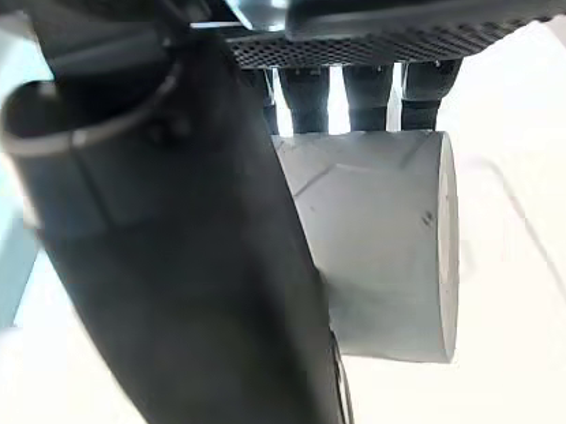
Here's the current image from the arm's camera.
Q: Tell me how far into the scene the point at (162, 150) sits, measured from the camera.
A: From where the picture was taken, the point at (162, 150) is about 48 mm away.
Q: What's the depth of the point at (358, 325) in this frame?
A: From the lens, the point at (358, 325) is about 100 mm away.
Q: Could you estimate how far the point at (186, 158) is from the camera?
A: The picture puts the point at (186, 158) at a depth of 49 mm.
Q: What distance separates the point at (368, 0) from the camera?
A: The point at (368, 0) is at a depth of 47 mm.
Q: I want to know how far the point at (448, 312) is from the camera.
A: The point at (448, 312) is at a depth of 109 mm.
